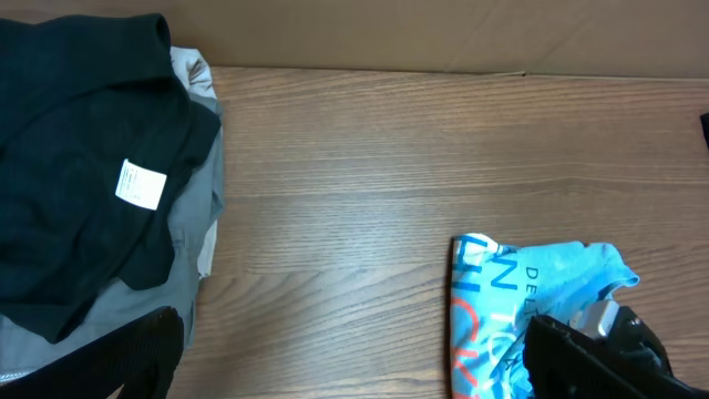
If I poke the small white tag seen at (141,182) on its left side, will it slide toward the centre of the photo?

Yes.

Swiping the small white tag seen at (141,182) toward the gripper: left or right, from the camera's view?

Right.

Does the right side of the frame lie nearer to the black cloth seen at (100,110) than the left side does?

No.

